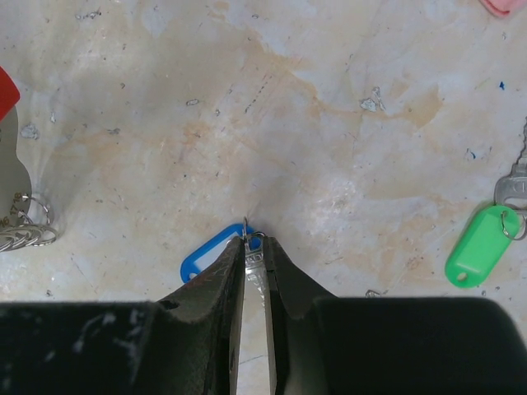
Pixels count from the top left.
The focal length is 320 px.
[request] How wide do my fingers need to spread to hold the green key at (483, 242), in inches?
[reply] 0.9 inches
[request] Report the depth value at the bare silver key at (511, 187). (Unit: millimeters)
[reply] 162 millimeters
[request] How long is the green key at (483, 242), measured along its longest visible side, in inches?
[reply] 1.9 inches
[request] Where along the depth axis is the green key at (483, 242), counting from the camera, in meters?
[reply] 0.164 meters
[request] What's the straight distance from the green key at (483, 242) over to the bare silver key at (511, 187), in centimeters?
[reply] 3.1 centimeters
